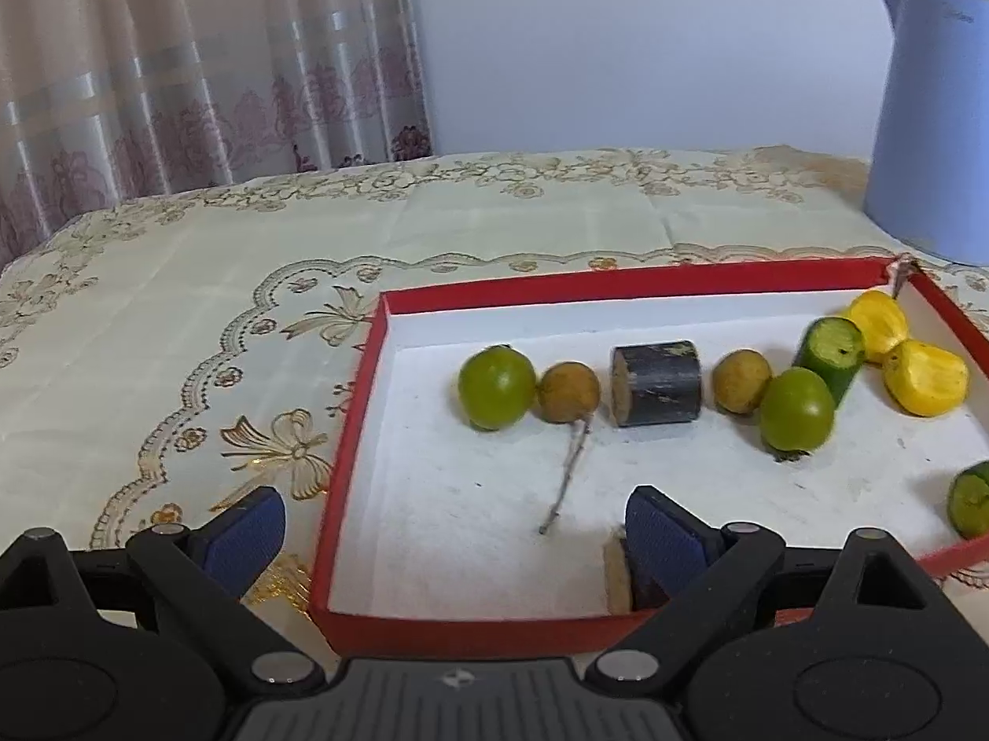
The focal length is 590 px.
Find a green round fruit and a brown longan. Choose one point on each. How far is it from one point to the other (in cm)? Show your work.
Green round fruit: at (495, 387), depth ≈ 24.3 cm
Brown longan: at (566, 390), depth ≈ 24.3 cm
Gap across the image ≈ 3.0 cm
Depth gap = 24.3 − 24.3 = 0.0 cm
Total distance = √(gap across the image² + depth gap²) = √(3.0² + 0.0²) = 3.0 cm
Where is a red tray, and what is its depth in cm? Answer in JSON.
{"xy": [352, 428], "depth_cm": 23.0}
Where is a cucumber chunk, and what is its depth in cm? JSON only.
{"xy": [832, 350], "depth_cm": 22.7}
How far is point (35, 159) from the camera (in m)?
0.68
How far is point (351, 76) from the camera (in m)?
1.13
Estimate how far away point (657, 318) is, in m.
0.30
